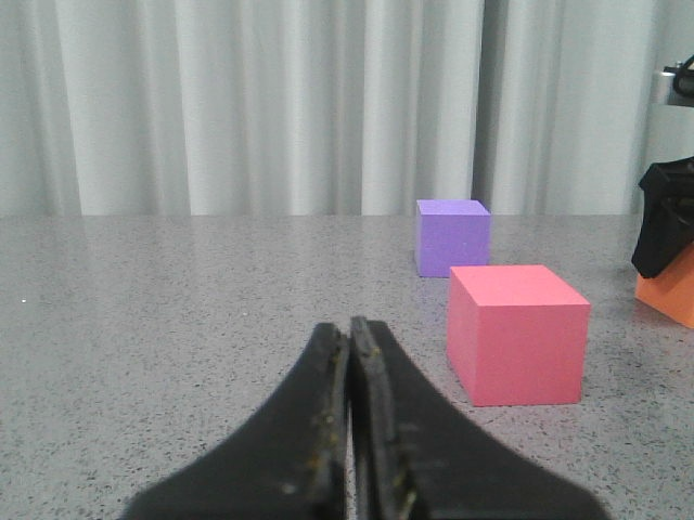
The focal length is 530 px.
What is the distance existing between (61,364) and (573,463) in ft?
1.01

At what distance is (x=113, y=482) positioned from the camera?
0.24 metres

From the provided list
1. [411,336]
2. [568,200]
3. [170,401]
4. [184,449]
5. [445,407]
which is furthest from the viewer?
[568,200]

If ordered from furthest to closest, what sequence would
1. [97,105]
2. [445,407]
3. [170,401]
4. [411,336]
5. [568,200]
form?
[568,200] > [97,105] > [411,336] > [170,401] > [445,407]

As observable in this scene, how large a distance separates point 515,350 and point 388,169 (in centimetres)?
45.8

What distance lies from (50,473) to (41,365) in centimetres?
11.6

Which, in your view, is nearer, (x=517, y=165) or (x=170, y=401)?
(x=170, y=401)

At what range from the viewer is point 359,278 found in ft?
1.60

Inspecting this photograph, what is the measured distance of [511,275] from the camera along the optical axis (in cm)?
32.3

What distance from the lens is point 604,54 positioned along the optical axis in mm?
674

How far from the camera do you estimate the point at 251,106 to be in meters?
0.72

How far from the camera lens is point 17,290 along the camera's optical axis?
1.540 feet

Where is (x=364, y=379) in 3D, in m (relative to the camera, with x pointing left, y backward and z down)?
(-0.003, -0.088, 0.024)

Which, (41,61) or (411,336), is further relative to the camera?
(41,61)

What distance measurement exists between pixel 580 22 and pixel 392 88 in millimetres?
249

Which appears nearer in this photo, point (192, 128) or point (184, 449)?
point (184, 449)

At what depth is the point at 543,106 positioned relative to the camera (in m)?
0.71

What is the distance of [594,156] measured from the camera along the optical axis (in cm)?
71.1

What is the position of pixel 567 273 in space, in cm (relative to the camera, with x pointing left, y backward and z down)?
(-20.6, -50.0, 3.5)

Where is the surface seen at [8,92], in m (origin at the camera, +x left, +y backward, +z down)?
(0.442, -0.696, -0.186)

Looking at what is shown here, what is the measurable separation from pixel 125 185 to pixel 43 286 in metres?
0.28

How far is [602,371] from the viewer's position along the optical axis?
0.34m
